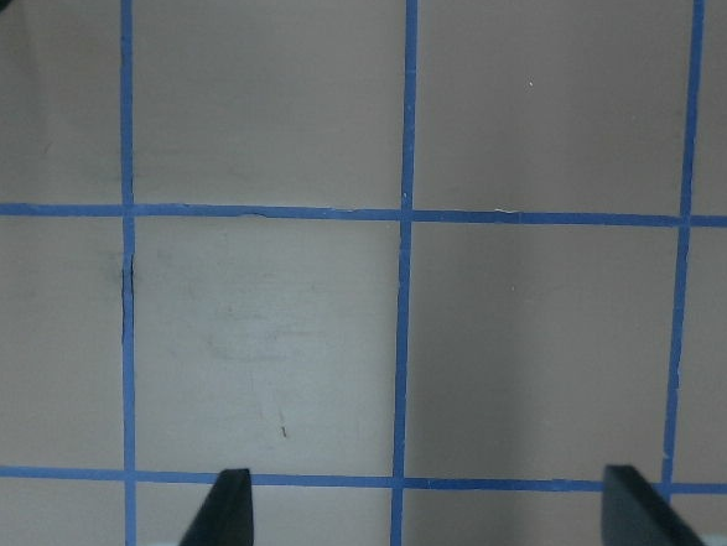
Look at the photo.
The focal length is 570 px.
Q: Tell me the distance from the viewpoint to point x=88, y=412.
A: about 52 centimeters
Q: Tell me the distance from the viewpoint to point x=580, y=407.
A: about 50 centimeters
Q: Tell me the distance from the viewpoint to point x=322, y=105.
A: about 49 centimeters
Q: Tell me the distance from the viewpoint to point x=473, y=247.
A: about 49 centimeters
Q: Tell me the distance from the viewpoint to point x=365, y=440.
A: about 51 centimeters
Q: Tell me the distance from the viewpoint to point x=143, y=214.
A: about 50 centimeters
